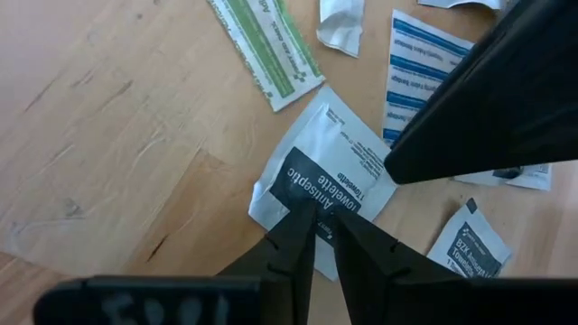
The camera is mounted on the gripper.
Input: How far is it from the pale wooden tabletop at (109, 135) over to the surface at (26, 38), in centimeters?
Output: 3.0 centimeters
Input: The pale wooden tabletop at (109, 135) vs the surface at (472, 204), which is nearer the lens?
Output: The pale wooden tabletop at (109, 135)
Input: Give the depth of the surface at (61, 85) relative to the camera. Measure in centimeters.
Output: 7.8 centimeters
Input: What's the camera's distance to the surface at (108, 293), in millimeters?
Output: 36 millimeters
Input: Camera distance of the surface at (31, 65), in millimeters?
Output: 75 millimeters
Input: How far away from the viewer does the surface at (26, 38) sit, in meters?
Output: 0.074 meters
